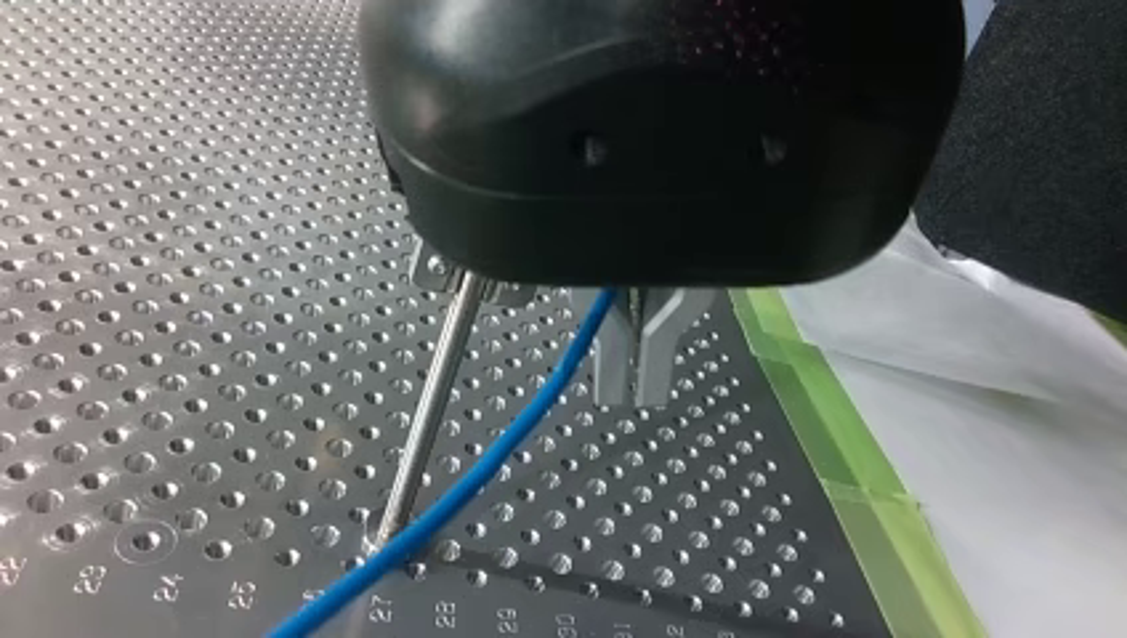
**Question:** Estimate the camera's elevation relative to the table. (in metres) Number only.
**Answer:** 0.216

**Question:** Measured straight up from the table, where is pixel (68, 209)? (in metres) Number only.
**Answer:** 0.000

